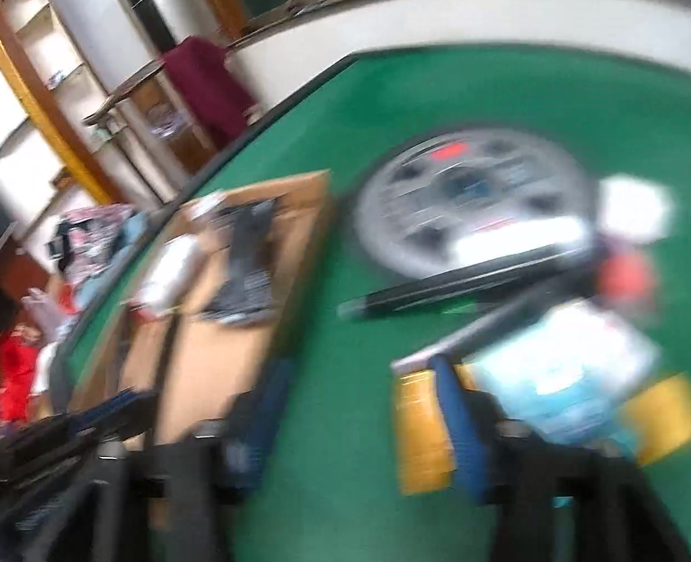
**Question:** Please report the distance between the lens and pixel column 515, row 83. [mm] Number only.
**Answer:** 357

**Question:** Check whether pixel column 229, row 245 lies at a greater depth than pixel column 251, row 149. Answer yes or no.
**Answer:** no

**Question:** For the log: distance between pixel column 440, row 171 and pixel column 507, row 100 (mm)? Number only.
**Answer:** 161

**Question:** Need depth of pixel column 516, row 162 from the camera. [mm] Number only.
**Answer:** 264

